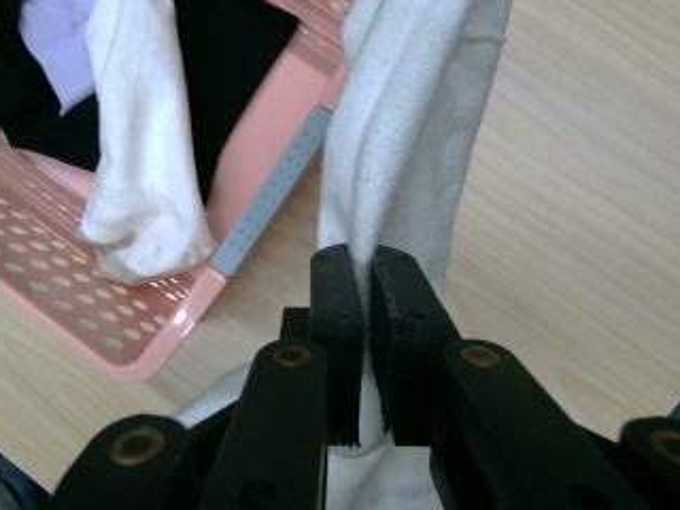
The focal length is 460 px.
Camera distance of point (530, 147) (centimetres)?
26.0
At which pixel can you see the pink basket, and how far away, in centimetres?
(132, 336), 22.1 centimeters
